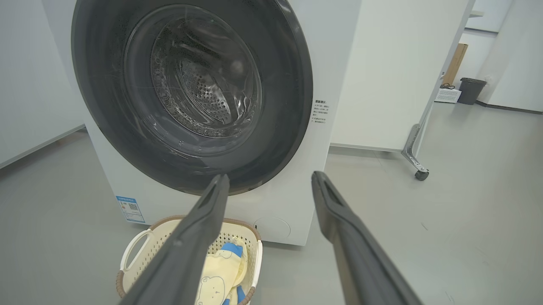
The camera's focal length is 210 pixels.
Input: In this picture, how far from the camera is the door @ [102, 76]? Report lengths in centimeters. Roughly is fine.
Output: About 41 cm.
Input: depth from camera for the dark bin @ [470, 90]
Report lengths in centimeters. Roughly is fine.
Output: Roughly 257 cm from the viewpoint.
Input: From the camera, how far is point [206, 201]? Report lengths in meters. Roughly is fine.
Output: Somewhere near 0.09 m.
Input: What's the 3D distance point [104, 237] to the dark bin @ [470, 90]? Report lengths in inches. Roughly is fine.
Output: About 148 in.
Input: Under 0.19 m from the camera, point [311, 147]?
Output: no
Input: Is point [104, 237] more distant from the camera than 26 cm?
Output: yes
